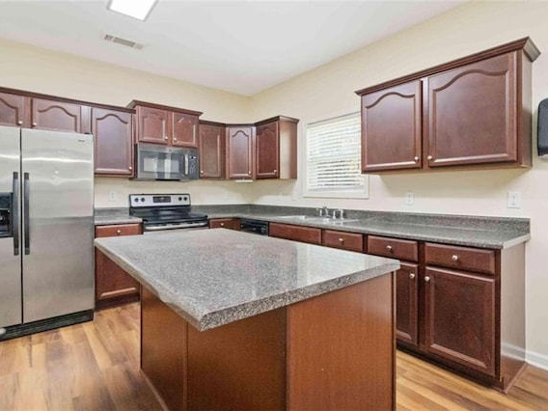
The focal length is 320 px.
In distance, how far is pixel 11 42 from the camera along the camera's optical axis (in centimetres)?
337

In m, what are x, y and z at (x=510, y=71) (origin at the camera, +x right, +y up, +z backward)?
(1.52, 0.86, -2.06)

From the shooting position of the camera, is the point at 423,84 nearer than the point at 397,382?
No

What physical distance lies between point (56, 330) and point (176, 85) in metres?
3.24

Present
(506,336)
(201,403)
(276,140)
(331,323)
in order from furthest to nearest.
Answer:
(276,140)
(506,336)
(201,403)
(331,323)

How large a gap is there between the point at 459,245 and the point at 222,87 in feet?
12.8

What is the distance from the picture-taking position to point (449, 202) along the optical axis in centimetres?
274

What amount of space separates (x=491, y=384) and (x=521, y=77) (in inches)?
76.0

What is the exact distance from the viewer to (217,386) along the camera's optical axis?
1.29m

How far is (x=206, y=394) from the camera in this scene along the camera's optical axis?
1.35 m

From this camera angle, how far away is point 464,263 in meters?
2.03

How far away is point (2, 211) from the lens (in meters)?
2.74

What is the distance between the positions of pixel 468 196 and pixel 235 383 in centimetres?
234

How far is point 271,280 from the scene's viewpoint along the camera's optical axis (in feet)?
3.51

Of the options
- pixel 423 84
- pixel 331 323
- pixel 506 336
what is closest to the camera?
pixel 331 323

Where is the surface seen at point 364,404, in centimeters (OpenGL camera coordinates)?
(35, -78, -126)

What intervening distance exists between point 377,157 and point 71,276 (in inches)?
119

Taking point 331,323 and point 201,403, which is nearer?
point 331,323

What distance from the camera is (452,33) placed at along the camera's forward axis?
273cm

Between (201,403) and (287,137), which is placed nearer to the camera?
(201,403)

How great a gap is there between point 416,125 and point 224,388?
2299 millimetres

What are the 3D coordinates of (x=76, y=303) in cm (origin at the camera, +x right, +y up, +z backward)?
(-185, -92, -304)

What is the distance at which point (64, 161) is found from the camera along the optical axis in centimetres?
293
